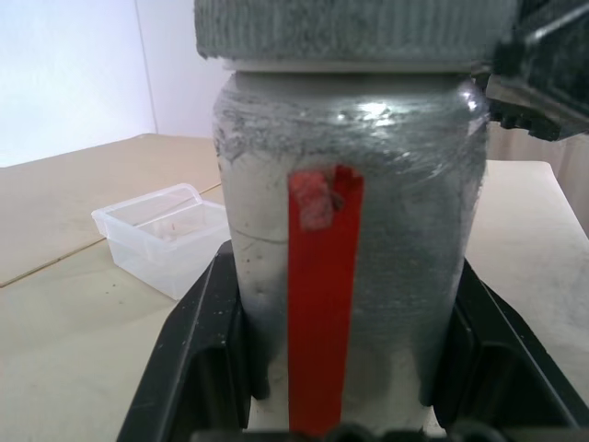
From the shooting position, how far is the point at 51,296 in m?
0.249

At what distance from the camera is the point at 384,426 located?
0.069 metres

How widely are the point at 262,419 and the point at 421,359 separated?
35mm

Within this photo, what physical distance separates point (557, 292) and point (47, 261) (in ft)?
1.266

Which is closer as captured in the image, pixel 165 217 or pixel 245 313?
pixel 245 313

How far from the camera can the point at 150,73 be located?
2.766ft

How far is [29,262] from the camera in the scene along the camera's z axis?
0.293m

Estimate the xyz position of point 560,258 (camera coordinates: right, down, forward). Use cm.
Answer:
(20.8, 3.0, 28.3)

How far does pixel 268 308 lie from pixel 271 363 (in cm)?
1.2

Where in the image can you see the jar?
(350, 248)

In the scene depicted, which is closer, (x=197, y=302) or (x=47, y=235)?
(x=197, y=302)

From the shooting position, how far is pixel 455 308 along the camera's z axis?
65 millimetres

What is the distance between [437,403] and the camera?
0.071 meters

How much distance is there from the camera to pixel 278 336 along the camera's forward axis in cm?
6.3

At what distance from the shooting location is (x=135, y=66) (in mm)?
805

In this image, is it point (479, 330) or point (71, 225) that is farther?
point (71, 225)

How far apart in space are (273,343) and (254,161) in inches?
1.26

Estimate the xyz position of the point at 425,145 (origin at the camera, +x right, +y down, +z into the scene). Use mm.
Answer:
(19, -11, 54)
